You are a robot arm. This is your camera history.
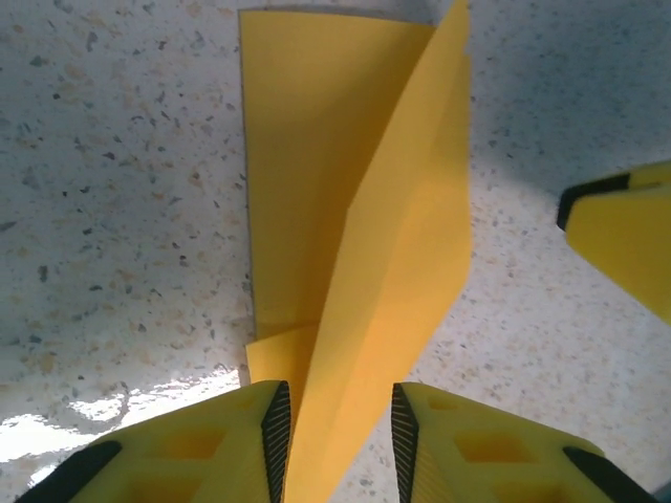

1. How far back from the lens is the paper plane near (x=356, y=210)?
The paper plane near (x=356, y=210) sits about 14.0 cm away.
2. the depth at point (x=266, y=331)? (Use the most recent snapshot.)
Roughly 13.7 cm.
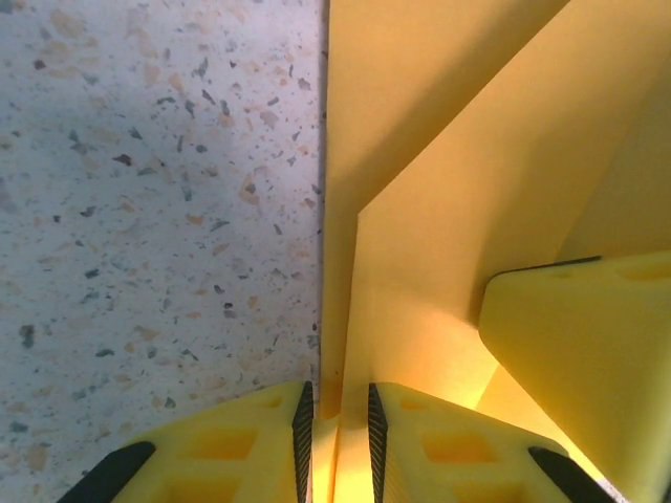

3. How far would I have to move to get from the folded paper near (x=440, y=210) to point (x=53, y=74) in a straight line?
They're about 7.5 cm apart.
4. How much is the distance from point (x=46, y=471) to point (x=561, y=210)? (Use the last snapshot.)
Roughly 12.6 cm in a straight line.
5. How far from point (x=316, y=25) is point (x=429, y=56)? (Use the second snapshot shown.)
That's roughly 2.4 cm.
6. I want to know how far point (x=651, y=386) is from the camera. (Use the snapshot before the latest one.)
It's 26.6 cm away.
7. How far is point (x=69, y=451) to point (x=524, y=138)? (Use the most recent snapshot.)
Close to 11.6 cm.
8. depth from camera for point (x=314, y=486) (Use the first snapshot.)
15.3 cm, roughly.
